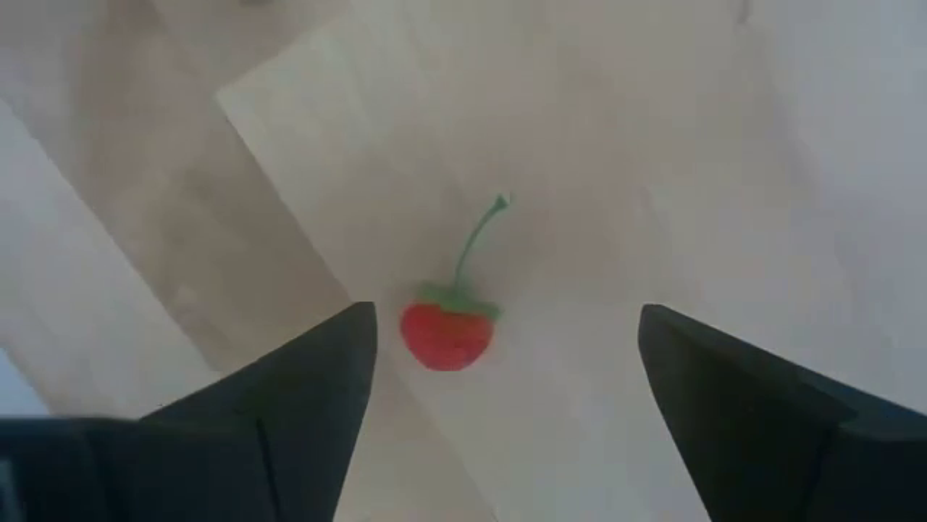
The cherry at pixel x=446, y=334 — how far ahead of the fingertips along the approach axis, in centimeters? A rough figure will do. Answer: about 3 centimeters
Is the closest approach of the TCP's axis to the cherry at pixel x=446, y=334 within 4 centimeters? Answer: yes
